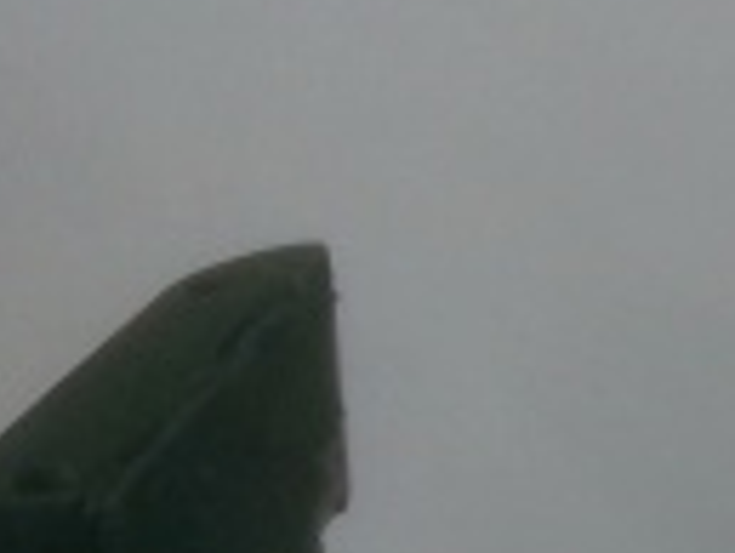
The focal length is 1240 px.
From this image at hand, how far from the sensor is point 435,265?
0.792 ft

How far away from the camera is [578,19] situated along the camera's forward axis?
27.5 cm

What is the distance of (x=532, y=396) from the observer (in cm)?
22.0

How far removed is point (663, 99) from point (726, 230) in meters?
0.038

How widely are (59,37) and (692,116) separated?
14.2 cm

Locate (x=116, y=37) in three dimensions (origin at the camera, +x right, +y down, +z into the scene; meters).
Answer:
(-0.053, -0.054, 0.296)

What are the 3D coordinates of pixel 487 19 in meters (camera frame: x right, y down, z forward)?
(0.027, -0.058, 0.280)

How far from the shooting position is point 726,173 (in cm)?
24.1

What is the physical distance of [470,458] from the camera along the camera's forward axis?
215 millimetres

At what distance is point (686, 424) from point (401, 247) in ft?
0.220

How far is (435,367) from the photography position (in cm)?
22.7

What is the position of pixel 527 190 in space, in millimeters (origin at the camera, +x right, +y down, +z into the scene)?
(32, -17, 248)

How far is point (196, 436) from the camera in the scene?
0.080m

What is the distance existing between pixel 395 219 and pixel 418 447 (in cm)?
5.1

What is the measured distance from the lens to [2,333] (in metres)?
0.250

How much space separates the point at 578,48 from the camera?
10.62 inches
